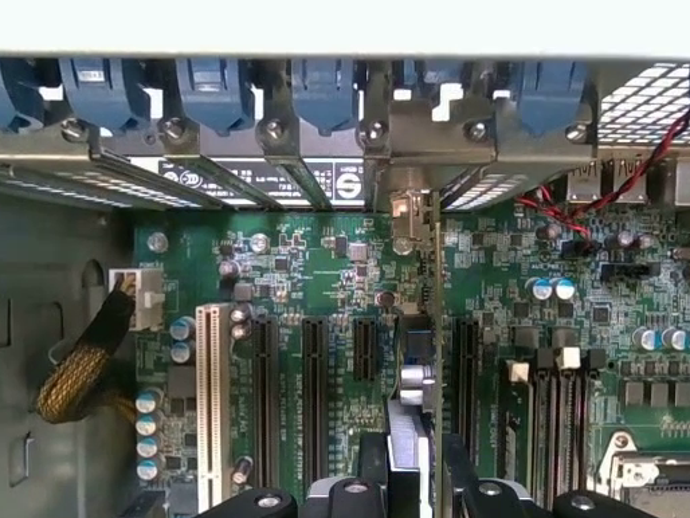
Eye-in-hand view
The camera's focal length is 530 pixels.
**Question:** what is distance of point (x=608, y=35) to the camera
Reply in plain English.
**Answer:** Point (x=608, y=35) lies at roughly 65 millimeters from the camera.

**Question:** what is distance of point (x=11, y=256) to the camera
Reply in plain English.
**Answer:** Point (x=11, y=256) lies at roughly 159 millimeters from the camera.

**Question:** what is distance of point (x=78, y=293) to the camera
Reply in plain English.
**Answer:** Point (x=78, y=293) lies at roughly 195 millimeters from the camera.

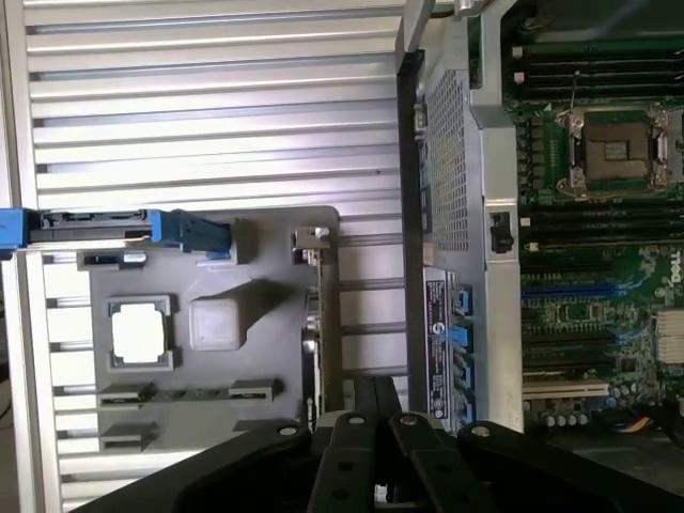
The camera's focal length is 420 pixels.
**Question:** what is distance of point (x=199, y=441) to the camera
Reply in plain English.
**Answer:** Point (x=199, y=441) lies at roughly 369 millimeters from the camera.

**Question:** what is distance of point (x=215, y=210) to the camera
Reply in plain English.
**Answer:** Point (x=215, y=210) lies at roughly 365 millimeters from the camera.

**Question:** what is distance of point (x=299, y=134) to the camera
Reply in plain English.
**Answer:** Point (x=299, y=134) lies at roughly 371 millimeters from the camera.

